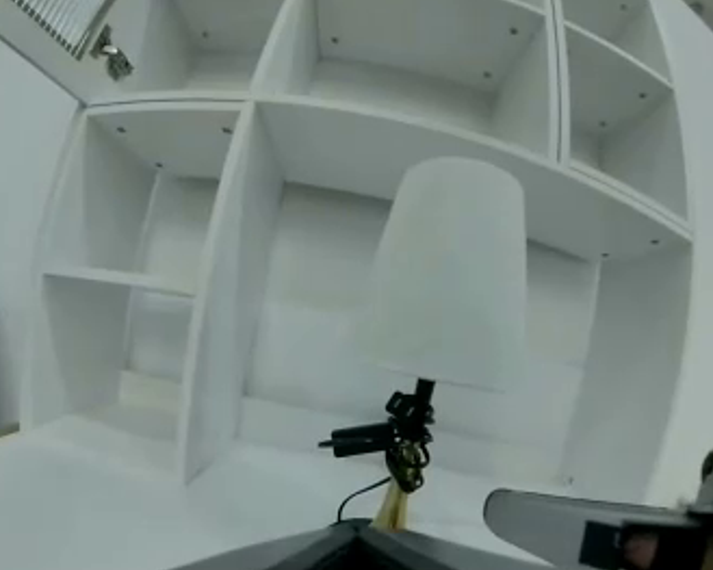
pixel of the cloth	Not found
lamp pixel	x=441, y=271
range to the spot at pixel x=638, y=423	400 millimetres
